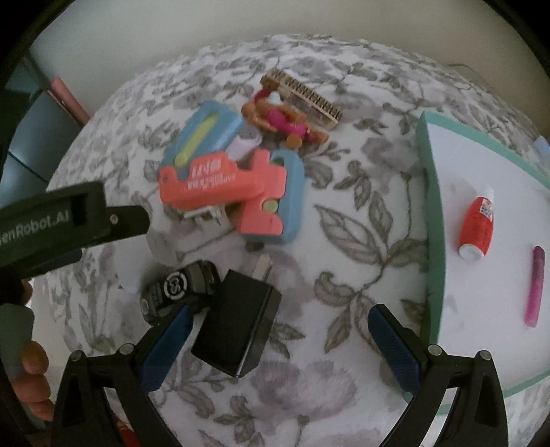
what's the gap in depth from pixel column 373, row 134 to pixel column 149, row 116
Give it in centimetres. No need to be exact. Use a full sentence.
How much farther pixel column 149, row 116 is than pixel column 373, row 134 from the camera: 9 cm.
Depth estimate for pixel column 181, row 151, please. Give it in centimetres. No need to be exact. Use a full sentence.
From where the picture was taken, pixel column 181, row 151 is about 12 cm away.
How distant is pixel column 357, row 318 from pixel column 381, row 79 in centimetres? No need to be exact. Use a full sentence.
In the real scene, pixel column 381, row 79 and pixel column 357, row 318 are separated by 28 cm, point to point.
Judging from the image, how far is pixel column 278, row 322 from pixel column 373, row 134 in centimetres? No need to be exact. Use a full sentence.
From pixel column 278, row 322 to pixel column 373, row 134 it is 18 cm.
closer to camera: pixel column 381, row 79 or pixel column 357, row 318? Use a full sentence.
Pixel column 381, row 79 and pixel column 357, row 318 differ in depth, and the closer of them is pixel column 357, row 318.
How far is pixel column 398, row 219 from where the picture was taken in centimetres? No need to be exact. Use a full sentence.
The image puts pixel column 398, row 219 at a depth of 14 cm.
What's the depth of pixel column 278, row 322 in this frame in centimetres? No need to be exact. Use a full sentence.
The distance from the camera to pixel column 278, row 322 is 13 cm.
